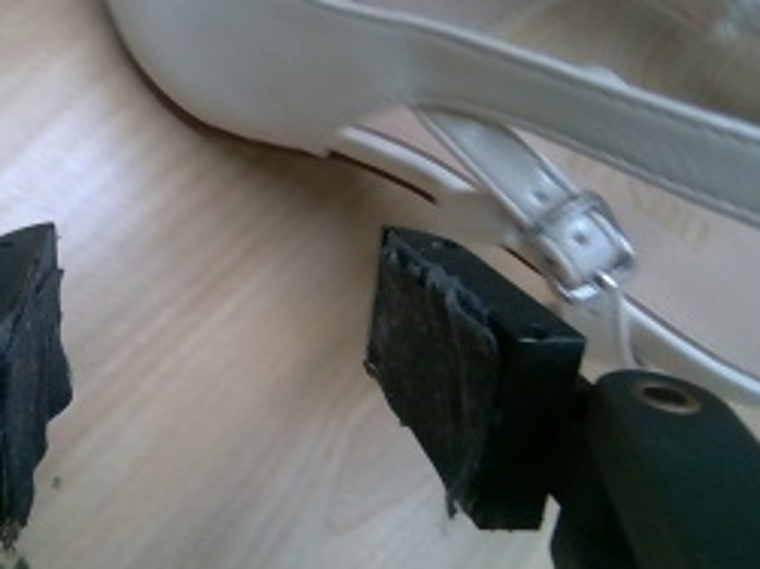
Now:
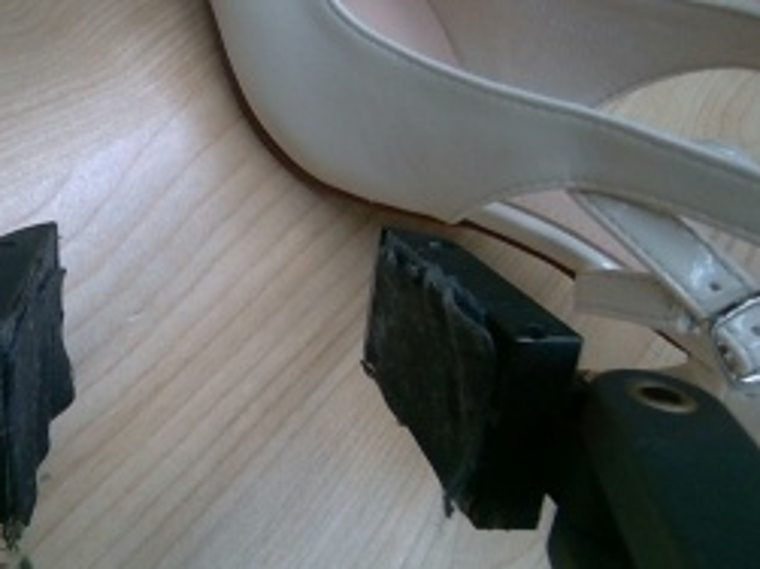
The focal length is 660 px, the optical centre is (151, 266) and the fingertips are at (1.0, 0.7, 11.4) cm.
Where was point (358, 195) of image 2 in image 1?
[236, 133]
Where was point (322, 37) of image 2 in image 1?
out of view
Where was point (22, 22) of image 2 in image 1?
out of view
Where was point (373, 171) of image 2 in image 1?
[243, 105]
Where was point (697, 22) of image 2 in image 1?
out of view
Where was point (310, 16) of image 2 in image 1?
out of view
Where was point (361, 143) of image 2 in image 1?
[231, 78]
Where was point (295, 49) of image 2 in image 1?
out of view
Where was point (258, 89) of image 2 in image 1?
[133, 29]
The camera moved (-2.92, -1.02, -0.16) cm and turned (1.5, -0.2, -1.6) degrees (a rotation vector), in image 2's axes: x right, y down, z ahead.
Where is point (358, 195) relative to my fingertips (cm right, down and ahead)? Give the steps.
In image 1: (236, 133)
Lens distortion: small
Corrected for the turn = (236, 133) rotated by (-1.5, 0.2, 1.6) degrees = (241, 153)
Shift in x = 241 - 358 = -117 px
Pixels from centre = 241 - 151 = 90 px
Depth = (focal length * move right - pixels from centre * move ahead) / shift = (660 * (-2.92) - 90 * (-0.16)) / (-117) = (-1927.2 - (-14.4)) / (-117) = -1912.8 / (-117) = 16.3 cm
Right of the camera = (x - centre x) * depth / focal length = (358 - 151) * 16.3 / 660 = 5.1 cm
Down from the camera = (y - centre y) * depth / focal length = (195 - 266) * 16.3 / 660 = -1.8 cm
Offset = (right, down, depth) - fingertips = (5.1, -1.8, 16.3) - (1.0, 0.7, 11.4) = (4.1, -2.5, 4.9) cm
Would the fingertips close on that exact spot? no
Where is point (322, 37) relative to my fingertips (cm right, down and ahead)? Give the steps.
In image 1: out of view, so can't triangulate
Depth by eye ~ 14.8 cm
Right of the camera = (x - centre x) * depth / focal length = (322 - 151) * 14.8 / 660 = 3.8 cm
Down from the camera = (y - centre y) * depth / focal length = (37 - 266) * 14.8 / 660 = -5.1 cm
Offset = (right, down, depth) - fingertips = (3.8, -5.1, 14.8) - (1.0, 0.7, 11.4) = (2.8, -5.8, 3.4) cm
Would the fingertips close on that exact spot? no
